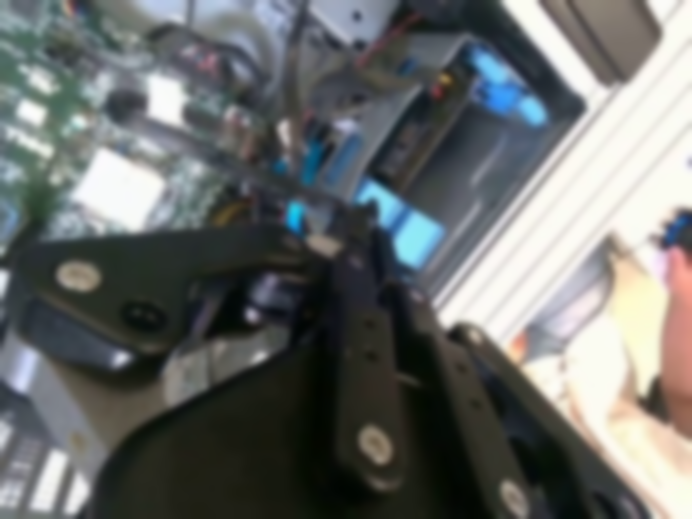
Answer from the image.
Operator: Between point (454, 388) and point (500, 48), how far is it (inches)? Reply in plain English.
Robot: Measured point to point, point (500, 48) and point (454, 388) are 6.5 inches apart.
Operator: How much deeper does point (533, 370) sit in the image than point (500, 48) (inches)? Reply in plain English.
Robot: The difference in camera distance, point (533, 370) minus point (500, 48), is 22.2 inches.
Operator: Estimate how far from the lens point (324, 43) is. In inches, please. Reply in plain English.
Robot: The distance between the lens and point (324, 43) is 10.8 inches.
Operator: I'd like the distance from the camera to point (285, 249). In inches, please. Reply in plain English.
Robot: Point (285, 249) has a depth from the camera of 4.3 inches.
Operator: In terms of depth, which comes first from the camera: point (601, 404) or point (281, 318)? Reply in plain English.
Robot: In the comparison between point (601, 404) and point (281, 318), the closer to the camera is point (281, 318).
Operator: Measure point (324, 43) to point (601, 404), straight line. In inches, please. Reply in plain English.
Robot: A string stretched from point (324, 43) to point (601, 404) would measure 28.9 inches.
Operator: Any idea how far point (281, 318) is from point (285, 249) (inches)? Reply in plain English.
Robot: The vector from point (281, 318) to point (285, 249) has a length of 0.7 inches.
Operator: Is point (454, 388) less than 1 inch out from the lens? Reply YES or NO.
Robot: NO
